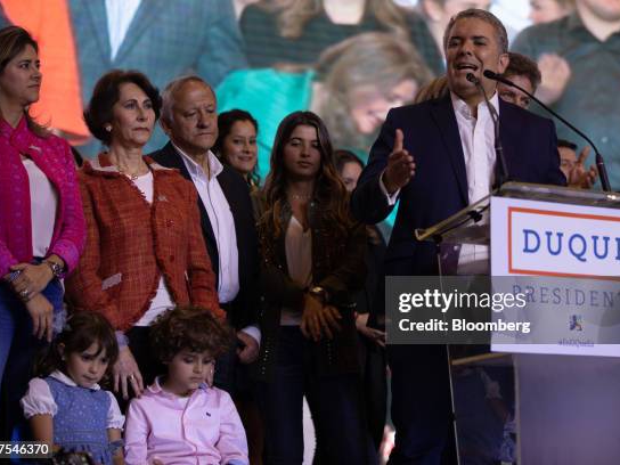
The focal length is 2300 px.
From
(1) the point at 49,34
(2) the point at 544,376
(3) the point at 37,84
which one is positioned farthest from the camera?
(1) the point at 49,34

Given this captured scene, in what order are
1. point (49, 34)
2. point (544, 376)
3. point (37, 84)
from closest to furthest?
1. point (544, 376)
2. point (37, 84)
3. point (49, 34)

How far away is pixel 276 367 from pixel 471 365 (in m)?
2.08

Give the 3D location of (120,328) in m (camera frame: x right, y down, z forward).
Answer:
(-0.55, 0.28, 6.72)

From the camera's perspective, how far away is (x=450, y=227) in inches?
228

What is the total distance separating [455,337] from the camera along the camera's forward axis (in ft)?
19.6

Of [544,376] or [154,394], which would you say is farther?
[154,394]

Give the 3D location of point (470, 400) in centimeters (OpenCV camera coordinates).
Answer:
(41, 43, 590)

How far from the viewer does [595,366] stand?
5.69 metres

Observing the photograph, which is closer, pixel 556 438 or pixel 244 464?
pixel 556 438

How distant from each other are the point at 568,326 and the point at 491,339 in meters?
0.18

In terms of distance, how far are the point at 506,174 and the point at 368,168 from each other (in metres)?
1.08

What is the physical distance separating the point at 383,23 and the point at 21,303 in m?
6.49

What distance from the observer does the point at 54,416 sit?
21.0 feet

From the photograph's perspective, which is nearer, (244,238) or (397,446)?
(397,446)

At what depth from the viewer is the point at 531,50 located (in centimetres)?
1305

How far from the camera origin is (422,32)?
12.7 m

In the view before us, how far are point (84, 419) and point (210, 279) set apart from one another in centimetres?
95

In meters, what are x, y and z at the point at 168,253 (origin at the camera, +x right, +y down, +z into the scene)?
(-0.43, 0.06, 6.95)

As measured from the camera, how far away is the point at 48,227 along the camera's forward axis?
21.8 feet

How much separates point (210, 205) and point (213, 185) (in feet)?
0.51

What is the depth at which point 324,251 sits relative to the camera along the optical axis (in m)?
8.22

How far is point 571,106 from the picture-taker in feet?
43.3
